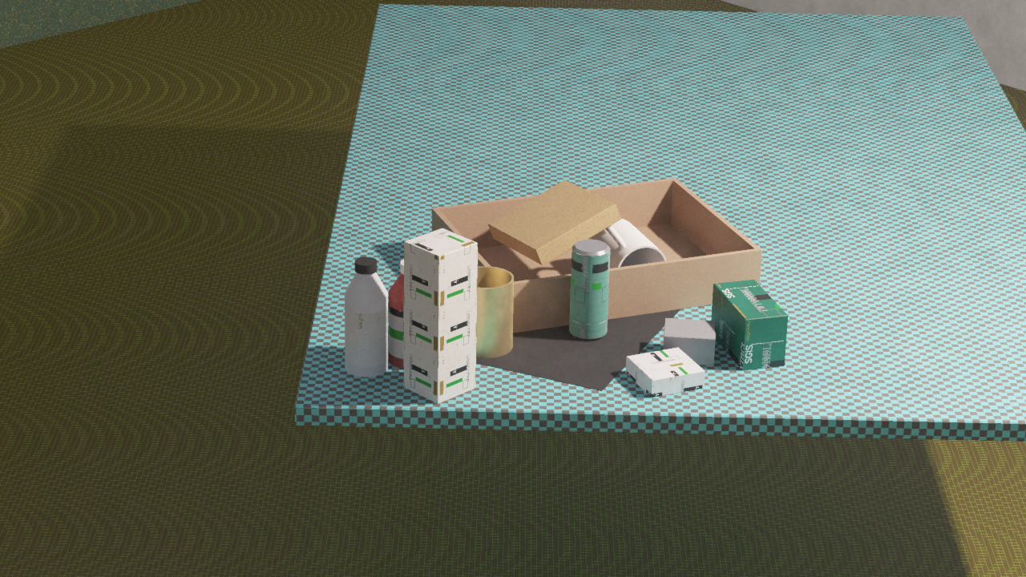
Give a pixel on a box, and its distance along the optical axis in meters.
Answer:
(692, 338), 3.172 meters

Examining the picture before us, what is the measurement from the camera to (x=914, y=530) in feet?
13.528

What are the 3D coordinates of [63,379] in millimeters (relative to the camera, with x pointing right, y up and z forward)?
(-885, -179, 4599)

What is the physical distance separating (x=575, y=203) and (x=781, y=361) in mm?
408

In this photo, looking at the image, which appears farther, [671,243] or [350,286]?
[671,243]

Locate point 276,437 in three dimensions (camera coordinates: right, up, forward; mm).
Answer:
(-446, -280, 4395)

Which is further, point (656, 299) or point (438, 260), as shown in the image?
point (656, 299)

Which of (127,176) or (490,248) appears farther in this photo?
(127,176)

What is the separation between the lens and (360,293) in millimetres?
3092

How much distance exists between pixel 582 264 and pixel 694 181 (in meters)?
0.661

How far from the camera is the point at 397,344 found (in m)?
3.146

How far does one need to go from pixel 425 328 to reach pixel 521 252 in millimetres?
363

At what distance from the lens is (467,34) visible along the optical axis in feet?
14.762

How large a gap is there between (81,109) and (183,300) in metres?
1.244

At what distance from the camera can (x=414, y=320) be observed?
3.051 m

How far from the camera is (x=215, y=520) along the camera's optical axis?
4105 millimetres

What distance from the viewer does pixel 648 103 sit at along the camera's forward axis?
4.158 metres

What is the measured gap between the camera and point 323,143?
5.832 meters
